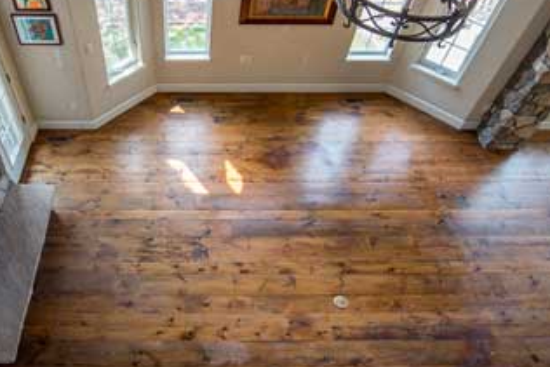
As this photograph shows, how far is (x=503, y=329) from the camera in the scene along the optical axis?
4235 mm

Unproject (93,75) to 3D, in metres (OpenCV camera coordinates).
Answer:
(-2.13, -1.26, 4.58)

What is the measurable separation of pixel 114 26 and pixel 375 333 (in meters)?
4.22

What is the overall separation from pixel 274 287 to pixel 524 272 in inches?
97.7

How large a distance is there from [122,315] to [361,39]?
4.58 m

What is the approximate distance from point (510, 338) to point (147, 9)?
4.97m

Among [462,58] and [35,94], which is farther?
[462,58]

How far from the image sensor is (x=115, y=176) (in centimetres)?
464

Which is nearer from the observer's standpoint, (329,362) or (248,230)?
(329,362)

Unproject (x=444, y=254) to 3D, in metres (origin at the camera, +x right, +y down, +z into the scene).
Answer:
(1.64, 0.69, 4.66)

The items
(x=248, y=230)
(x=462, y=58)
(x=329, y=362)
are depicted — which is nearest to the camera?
(x=329, y=362)

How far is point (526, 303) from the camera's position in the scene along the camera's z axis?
14.6 ft

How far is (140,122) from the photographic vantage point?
17.4 feet

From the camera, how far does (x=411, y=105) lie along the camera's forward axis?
627 centimetres

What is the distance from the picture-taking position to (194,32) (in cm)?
534

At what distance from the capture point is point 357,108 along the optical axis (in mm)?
6128

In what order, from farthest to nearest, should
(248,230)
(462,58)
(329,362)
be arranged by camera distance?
1. (462,58)
2. (248,230)
3. (329,362)

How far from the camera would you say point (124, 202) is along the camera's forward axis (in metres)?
4.43

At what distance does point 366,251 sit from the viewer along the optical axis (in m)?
4.55

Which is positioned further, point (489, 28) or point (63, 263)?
point (489, 28)

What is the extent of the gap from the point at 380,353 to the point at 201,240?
187cm

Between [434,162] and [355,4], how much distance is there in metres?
3.52

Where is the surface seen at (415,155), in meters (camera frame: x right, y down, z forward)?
(1.66, -0.37, 5.60)
